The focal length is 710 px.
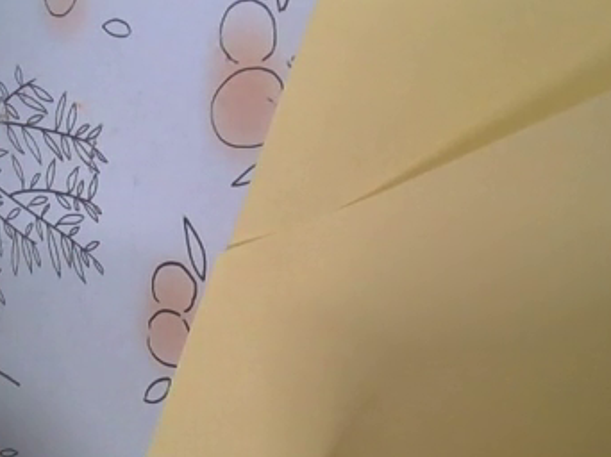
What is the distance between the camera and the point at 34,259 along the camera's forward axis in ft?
0.407

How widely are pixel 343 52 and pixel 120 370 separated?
0.205 feet

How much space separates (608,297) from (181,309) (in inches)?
2.42

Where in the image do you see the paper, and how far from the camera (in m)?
(570, 270), 0.070 m

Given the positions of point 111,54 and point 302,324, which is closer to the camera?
point 302,324

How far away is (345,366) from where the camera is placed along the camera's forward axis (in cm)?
8.6

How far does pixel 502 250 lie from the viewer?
74 mm

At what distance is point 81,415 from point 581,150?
92 mm

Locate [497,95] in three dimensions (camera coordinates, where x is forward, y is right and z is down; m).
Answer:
(0.074, 0.020, -0.014)

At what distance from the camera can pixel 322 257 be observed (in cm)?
8.7

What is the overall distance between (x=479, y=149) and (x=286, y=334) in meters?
0.035

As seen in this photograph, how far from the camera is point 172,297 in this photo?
106 millimetres

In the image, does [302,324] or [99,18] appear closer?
[302,324]

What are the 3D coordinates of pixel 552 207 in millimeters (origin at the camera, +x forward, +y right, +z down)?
(70, 25, -2)

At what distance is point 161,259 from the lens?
10.7 cm

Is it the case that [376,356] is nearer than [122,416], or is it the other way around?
[376,356]

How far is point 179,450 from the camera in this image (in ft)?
0.345

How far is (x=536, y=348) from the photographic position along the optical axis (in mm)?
72
